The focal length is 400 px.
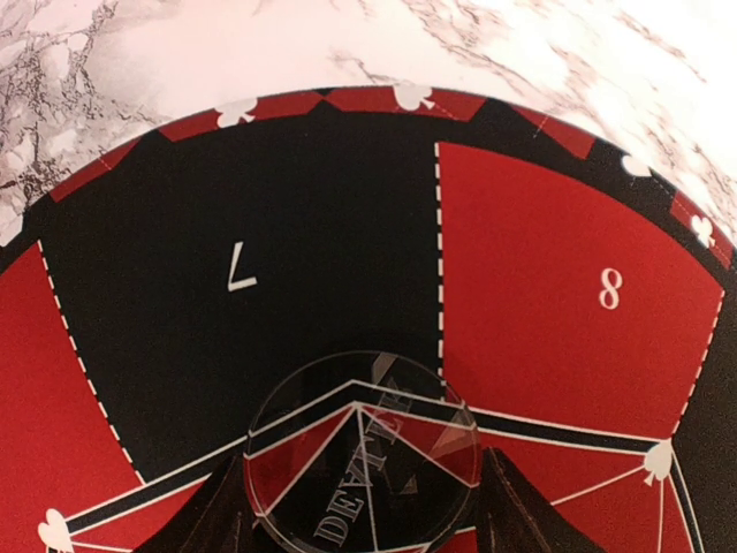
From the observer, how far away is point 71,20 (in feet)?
0.445

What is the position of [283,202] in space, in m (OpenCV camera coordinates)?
(-0.022, -0.021, 0.114)

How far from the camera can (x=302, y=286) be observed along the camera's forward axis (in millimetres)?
108

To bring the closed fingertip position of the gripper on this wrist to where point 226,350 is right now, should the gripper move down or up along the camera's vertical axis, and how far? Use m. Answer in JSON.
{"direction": "up", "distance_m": 0.031}

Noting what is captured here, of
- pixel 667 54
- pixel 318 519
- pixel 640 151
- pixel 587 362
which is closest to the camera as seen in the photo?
pixel 318 519

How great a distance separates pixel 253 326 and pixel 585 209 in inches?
4.43

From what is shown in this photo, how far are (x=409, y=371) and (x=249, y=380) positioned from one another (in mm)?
42

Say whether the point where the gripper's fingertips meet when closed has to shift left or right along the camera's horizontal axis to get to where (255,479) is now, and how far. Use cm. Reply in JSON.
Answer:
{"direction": "left", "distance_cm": 2.7}

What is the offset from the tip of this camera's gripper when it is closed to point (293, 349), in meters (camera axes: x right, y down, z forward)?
(-0.019, -0.032, 0.010)

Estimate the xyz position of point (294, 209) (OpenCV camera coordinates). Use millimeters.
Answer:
(-19, -19, 113)

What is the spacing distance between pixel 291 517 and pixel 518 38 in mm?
190

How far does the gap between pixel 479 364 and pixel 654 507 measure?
0.298 ft

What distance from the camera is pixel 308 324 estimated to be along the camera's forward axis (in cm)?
10.6

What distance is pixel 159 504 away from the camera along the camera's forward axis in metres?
0.091

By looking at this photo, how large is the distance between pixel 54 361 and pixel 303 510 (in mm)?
89

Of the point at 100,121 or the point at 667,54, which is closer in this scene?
the point at 100,121

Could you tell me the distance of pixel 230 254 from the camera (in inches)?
4.30

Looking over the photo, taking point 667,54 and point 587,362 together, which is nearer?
point 587,362

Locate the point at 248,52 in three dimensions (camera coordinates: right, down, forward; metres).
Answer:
(-0.042, -0.083, 0.130)

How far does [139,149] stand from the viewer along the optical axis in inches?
4.58

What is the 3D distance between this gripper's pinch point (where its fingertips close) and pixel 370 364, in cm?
2.9

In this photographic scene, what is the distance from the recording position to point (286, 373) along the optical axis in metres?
0.102

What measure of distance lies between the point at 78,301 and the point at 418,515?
117 mm

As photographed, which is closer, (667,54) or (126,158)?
(126,158)

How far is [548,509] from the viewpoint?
64mm

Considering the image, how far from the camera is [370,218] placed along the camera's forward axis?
114 millimetres

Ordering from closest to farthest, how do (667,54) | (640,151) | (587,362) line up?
(587,362), (640,151), (667,54)
